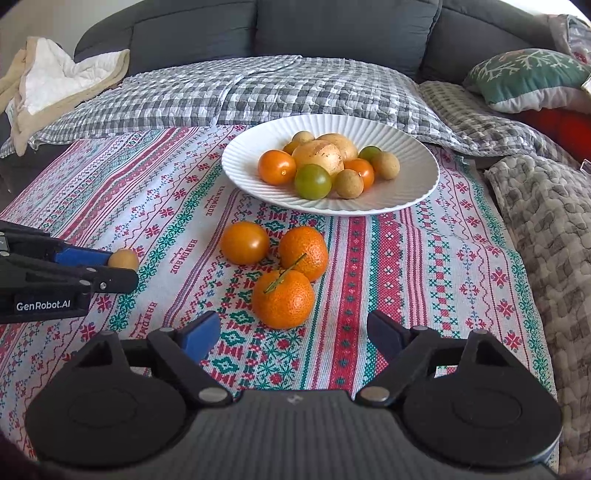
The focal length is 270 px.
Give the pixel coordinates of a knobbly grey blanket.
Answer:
[546,236]

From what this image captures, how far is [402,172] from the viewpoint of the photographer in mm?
251

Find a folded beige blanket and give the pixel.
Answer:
[55,88]

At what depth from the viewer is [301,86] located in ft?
1.25

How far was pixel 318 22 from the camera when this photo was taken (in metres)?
0.62

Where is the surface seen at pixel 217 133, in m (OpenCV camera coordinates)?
(-0.114, -0.176, 0.377)

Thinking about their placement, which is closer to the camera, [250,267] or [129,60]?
[250,267]

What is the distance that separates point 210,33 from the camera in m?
0.72

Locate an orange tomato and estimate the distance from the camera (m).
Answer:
(245, 242), 0.195 m

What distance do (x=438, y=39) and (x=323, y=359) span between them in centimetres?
91.1

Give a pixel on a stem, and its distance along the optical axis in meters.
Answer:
[280,278], 0.158 meters

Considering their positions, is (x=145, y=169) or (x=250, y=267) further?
(x=145, y=169)

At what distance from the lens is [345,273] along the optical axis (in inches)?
7.83

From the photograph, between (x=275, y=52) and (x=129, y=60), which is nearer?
(x=275, y=52)

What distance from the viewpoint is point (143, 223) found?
0.803ft

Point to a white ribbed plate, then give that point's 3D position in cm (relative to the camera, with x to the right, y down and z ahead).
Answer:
(406, 192), at (9.5, -4.9, 21.4)

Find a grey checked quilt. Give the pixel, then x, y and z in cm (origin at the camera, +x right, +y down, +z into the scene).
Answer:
(258,92), at (-5.6, -25.2, 38.4)

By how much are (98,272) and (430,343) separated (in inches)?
7.23

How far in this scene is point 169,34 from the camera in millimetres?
739

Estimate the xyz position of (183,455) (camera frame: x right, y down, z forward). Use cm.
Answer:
(-2.0, 3.7, 3.7)

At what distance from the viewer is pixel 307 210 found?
0.18 m

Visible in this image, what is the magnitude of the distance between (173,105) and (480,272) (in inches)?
19.56

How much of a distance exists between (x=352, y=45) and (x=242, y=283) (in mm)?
802
